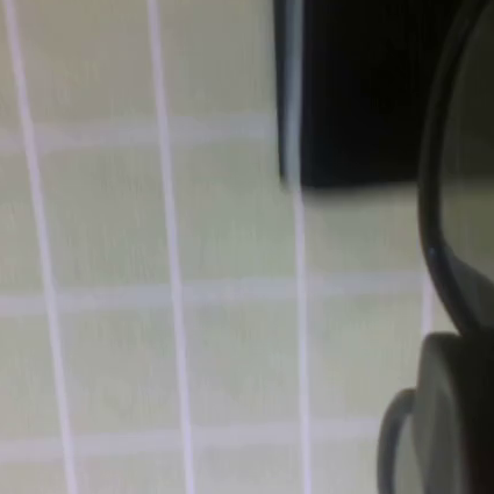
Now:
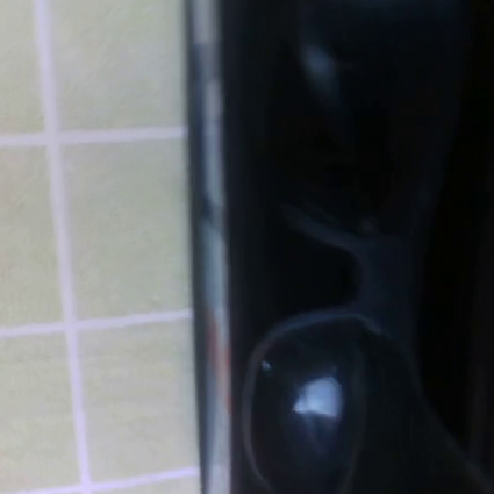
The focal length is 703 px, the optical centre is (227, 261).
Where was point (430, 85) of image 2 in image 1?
out of view
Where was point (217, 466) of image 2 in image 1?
[287, 122]
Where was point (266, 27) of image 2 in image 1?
out of view
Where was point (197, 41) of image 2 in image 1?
out of view
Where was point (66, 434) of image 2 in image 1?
[146, 80]
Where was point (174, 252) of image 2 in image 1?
out of view
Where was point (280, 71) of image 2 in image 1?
out of view
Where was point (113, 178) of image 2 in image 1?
out of view
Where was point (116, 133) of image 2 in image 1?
out of view
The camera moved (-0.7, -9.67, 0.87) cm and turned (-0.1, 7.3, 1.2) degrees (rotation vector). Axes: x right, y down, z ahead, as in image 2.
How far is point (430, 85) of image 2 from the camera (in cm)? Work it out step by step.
In image 1: out of view, so can't triangulate
Depth by eye: about 16.5 cm
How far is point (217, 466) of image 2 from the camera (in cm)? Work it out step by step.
In image 1: (287, 122)
Lens distortion: small
Corrected for the turn = (287, 122) rotated by (0.1, -7.3, -1.2) degrees = (194, 121)
Shift in y = 121 - 466 = -345 px
Pixels from centre = 121 - 261 = -140 px
Depth = (focal length * move down - pixels from centre * move ahead) / shift = (703 * (-9.67) - (-140) * 0.87) / (-345) = (-6798.01 - (-121.8)) / (-345) = -6676.21 / (-345) = 19.4 cm
